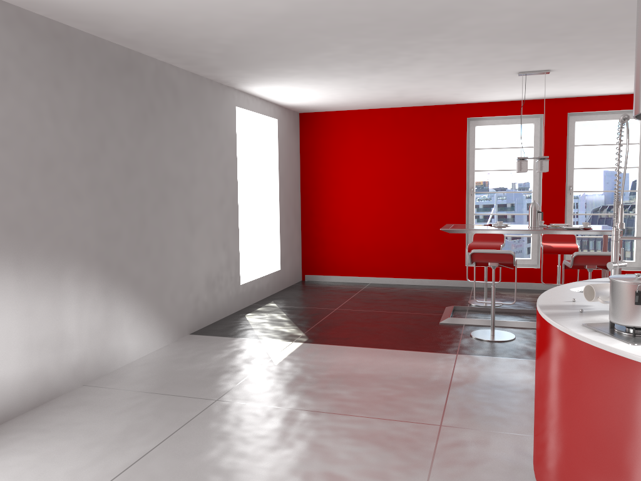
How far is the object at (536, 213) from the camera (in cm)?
582.3
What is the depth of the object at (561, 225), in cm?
602.0
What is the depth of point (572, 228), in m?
5.50
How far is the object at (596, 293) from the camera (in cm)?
249.8
